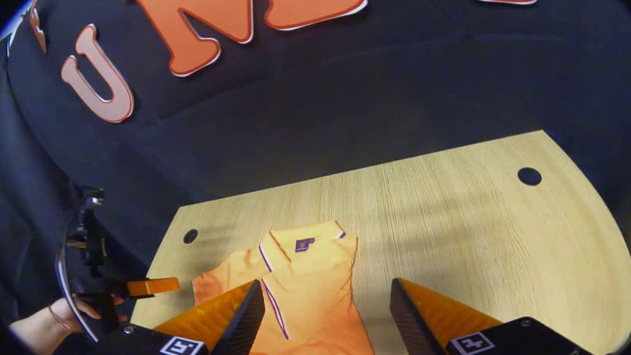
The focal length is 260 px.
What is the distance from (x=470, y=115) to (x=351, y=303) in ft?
1.575

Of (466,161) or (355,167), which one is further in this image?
(355,167)

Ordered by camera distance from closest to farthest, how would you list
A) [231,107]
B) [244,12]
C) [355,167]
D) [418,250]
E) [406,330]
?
[406,330] → [244,12] → [418,250] → [231,107] → [355,167]

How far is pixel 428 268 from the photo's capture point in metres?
0.354

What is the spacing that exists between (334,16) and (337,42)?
52 millimetres

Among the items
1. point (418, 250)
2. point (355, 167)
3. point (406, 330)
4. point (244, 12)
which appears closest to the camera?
point (406, 330)

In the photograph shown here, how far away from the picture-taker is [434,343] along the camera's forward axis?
0.227ft

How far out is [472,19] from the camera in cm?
26.9

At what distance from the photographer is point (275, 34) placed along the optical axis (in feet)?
1.111

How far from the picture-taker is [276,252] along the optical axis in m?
0.487

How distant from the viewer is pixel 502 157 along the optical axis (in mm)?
462

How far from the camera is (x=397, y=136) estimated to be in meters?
0.522

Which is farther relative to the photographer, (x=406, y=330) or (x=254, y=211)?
(x=254, y=211)

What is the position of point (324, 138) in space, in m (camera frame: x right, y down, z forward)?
(0.019, -0.096, 0.538)

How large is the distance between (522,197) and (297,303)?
19.10 inches

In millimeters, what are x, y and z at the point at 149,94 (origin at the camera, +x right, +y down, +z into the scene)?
(-363, -208, 432)

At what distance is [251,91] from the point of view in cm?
43.9

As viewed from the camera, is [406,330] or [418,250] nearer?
[406,330]

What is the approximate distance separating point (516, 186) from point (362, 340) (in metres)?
0.440

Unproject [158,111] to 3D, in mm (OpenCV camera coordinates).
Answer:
(-358, -171, 475)

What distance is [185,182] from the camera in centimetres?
69.0

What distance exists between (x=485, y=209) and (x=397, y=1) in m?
0.435

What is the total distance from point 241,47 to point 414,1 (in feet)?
0.963
